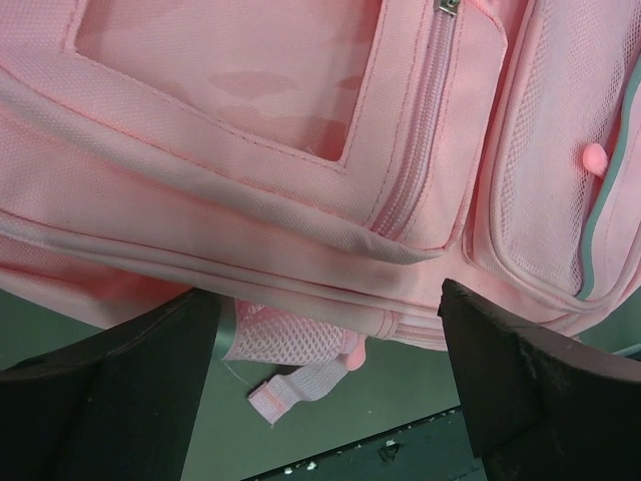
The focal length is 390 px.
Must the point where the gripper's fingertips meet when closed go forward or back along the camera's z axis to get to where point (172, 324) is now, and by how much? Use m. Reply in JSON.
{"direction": "back", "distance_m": 0.043}

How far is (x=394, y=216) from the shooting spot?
136 millimetres

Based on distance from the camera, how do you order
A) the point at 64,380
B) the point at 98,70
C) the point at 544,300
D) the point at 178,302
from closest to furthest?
the point at 64,380, the point at 98,70, the point at 178,302, the point at 544,300

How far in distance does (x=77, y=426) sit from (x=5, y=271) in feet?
0.248

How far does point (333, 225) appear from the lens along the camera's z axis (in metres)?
0.130

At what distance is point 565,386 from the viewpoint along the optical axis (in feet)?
0.226

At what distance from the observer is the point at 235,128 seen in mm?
113

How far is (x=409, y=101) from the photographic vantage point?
0.437 ft

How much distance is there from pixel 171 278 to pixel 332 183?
60mm

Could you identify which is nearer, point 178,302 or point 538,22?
point 178,302

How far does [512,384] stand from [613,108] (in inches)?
7.56

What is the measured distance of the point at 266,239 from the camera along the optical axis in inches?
5.11

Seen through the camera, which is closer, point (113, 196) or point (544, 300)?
point (113, 196)

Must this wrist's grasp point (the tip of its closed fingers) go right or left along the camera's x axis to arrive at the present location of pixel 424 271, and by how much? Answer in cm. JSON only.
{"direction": "right", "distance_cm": 4.2}

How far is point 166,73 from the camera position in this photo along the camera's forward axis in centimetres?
11.4

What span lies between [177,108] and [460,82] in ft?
0.316

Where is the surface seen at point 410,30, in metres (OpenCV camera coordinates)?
(0.028, -0.071, 0.130)

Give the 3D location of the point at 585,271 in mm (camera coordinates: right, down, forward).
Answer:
(142, 16, 211)

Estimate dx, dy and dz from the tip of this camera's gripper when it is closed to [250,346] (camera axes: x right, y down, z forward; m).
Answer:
(-0.030, 0.021, 0.002)

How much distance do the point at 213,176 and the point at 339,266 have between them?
5.6 cm

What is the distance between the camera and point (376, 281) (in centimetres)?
15.3

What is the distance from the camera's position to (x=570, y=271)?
207 mm

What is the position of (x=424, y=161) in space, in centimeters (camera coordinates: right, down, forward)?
(3.4, -2.7, 13.5)

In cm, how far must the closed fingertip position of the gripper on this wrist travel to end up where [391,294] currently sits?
2.7

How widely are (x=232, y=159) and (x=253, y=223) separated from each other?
2.3 centimetres

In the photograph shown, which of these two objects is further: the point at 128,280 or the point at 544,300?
the point at 544,300

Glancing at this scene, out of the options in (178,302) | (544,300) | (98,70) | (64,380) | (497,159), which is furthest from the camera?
(544,300)
